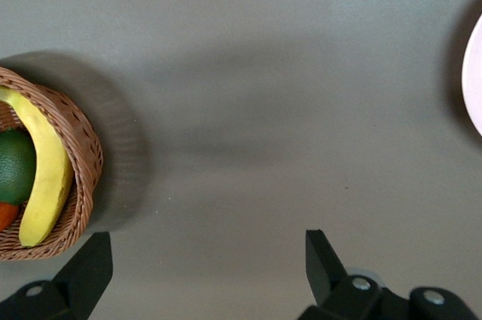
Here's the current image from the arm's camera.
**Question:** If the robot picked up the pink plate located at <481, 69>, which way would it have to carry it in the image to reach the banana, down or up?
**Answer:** down

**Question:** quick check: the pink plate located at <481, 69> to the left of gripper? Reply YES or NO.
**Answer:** NO

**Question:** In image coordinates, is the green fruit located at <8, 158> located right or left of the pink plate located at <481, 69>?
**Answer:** left

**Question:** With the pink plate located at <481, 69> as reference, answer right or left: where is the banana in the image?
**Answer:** left

